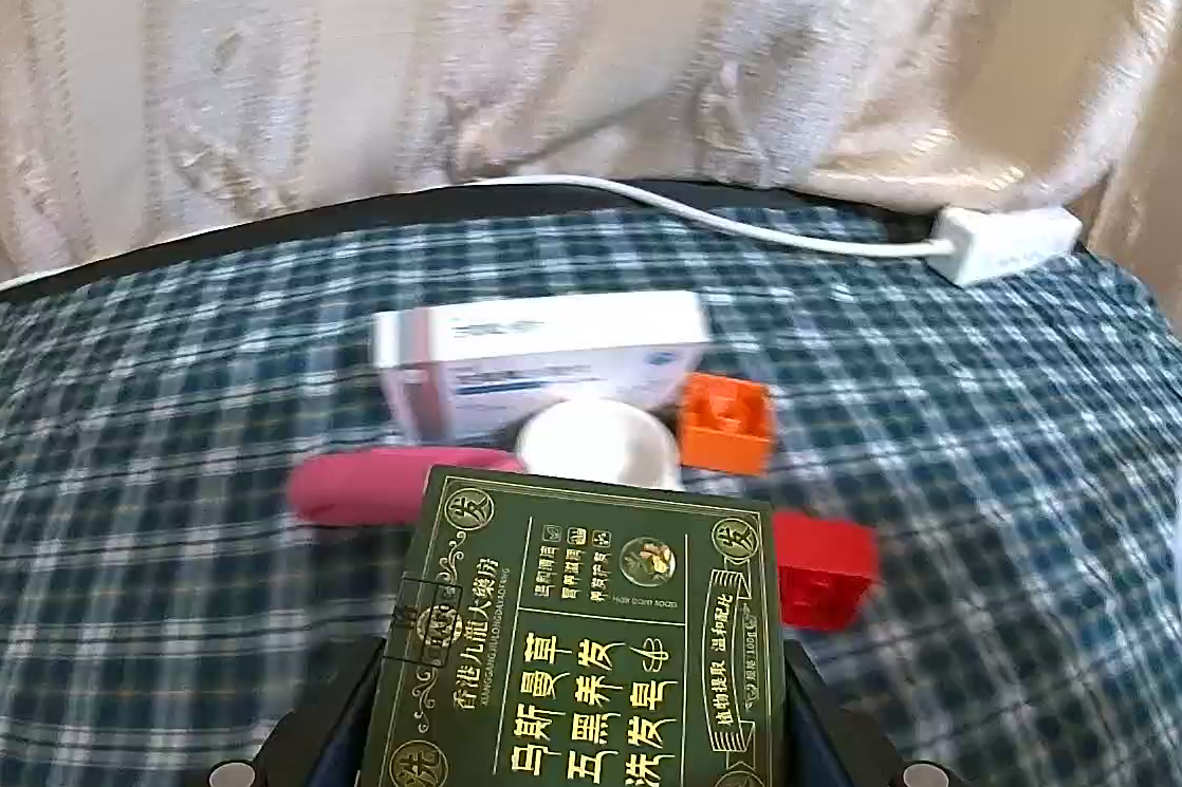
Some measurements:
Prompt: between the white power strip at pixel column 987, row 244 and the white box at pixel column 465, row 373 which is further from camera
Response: the white power strip

